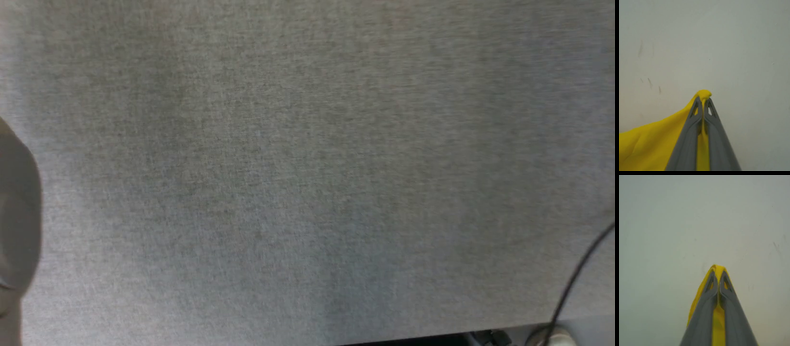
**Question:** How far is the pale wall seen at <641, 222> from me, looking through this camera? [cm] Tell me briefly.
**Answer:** It's about 19.2 centimeters away.

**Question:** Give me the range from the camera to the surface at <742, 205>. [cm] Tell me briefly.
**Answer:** It's 19.8 centimeters away.

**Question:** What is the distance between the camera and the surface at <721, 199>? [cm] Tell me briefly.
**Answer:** About 19.2 centimeters.

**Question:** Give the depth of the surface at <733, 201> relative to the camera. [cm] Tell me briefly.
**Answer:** That's 19.8 centimeters.

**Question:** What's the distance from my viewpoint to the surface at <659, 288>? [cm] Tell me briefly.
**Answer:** I'd say 21.2 centimeters.

